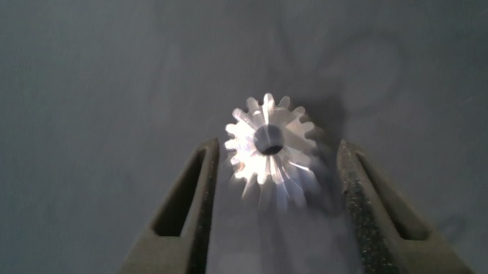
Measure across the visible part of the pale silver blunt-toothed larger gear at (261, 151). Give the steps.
Actual size: about 4.8 cm
Opposite edges: (229, 153), (315, 149)
Size in the image = sqrt((315 - 229)^2 + (153 - 149)^2) = 86 px
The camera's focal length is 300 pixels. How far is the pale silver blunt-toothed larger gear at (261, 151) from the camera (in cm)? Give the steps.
Distance = focal length * actual size / size in the image = 300 * 4.8 / 86 = 16.7 cm
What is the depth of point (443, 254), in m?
0.07
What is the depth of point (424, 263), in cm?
7.1
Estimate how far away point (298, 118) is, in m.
0.17
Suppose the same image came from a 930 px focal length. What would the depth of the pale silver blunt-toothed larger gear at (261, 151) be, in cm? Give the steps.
Distance = focal length * actual size / size in the image = 930 * 4.8 / 86 = 51.9 cm
